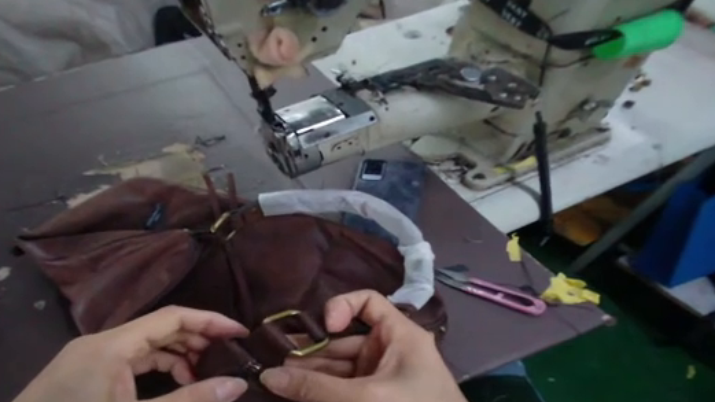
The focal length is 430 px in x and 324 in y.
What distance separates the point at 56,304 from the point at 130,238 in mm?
142

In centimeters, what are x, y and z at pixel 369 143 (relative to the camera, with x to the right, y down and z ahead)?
(0.9, -6.8, 42.7)

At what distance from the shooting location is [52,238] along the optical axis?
1.223 ft

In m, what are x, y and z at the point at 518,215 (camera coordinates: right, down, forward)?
(0.179, 0.025, 0.510)

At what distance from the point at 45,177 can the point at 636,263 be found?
119.1 centimetres

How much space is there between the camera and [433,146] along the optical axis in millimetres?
576

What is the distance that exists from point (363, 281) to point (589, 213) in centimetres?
107.5

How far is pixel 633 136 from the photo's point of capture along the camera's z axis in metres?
0.596

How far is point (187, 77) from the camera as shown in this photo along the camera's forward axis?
70.7cm

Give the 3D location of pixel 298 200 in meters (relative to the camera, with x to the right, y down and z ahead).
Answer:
(-0.053, 0.001, 0.387)

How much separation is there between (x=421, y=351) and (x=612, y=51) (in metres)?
0.380

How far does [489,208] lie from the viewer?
0.508 meters

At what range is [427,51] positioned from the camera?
30.84 inches

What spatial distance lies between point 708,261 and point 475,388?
0.797 m

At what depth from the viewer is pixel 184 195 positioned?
41.4cm

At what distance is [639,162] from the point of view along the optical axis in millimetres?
576

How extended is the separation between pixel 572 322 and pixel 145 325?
348 mm

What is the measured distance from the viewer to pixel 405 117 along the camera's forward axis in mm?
428
